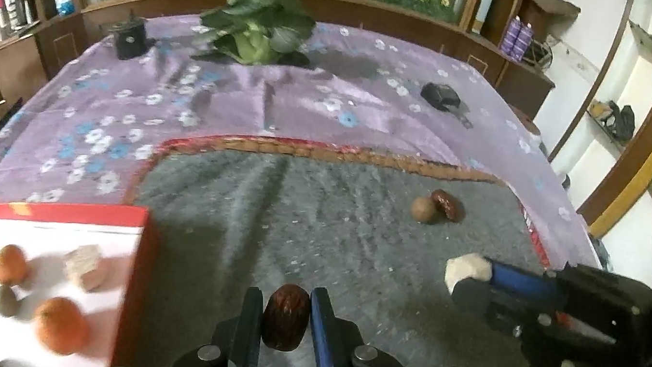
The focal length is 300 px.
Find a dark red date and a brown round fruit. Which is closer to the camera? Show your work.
Dark red date: pixel (286, 322), depth ≈ 10.7 cm
Brown round fruit: pixel (424, 209), depth ≈ 22.0 cm
Depths: 10.7 < 22.0
Answer: dark red date
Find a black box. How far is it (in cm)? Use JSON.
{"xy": [130, 37], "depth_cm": 36.8}
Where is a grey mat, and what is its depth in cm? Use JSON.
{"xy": [337, 211], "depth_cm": 22.8}
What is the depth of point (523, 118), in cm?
104.9
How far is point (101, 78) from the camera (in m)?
0.349
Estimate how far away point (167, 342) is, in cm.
15.5
